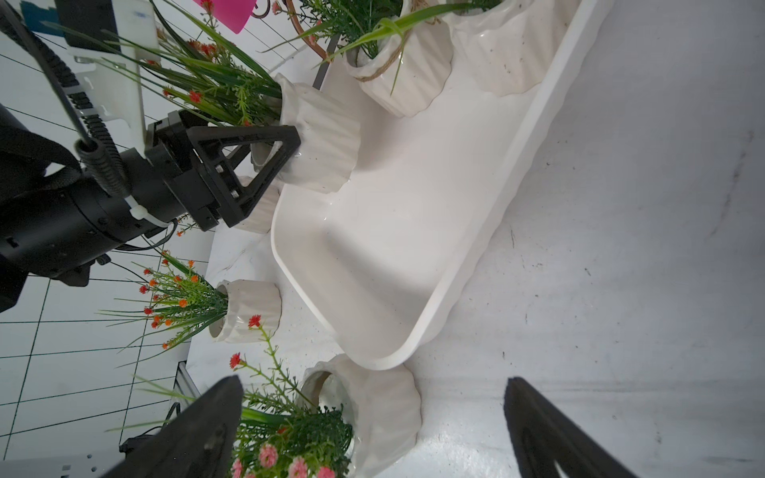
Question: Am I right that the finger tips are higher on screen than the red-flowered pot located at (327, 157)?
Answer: no

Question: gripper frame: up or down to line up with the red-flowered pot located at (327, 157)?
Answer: up

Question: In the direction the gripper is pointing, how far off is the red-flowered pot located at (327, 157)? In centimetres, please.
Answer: about 19 cm

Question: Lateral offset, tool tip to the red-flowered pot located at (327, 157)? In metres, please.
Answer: 0.04 m to the left

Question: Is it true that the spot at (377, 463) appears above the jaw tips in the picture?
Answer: no

